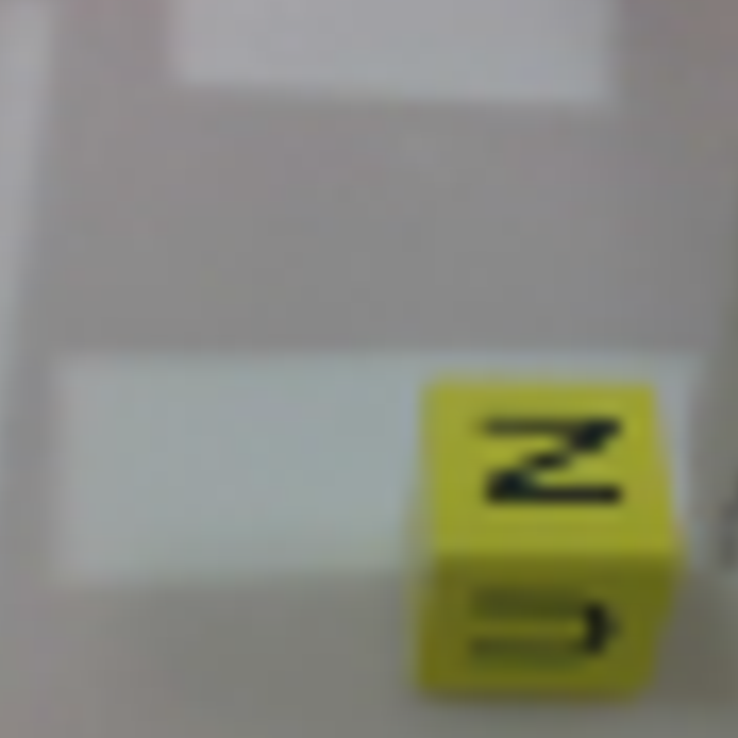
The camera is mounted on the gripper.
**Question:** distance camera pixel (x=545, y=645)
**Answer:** It's 246 mm away.

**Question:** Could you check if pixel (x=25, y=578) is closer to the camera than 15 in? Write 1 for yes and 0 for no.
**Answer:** 1

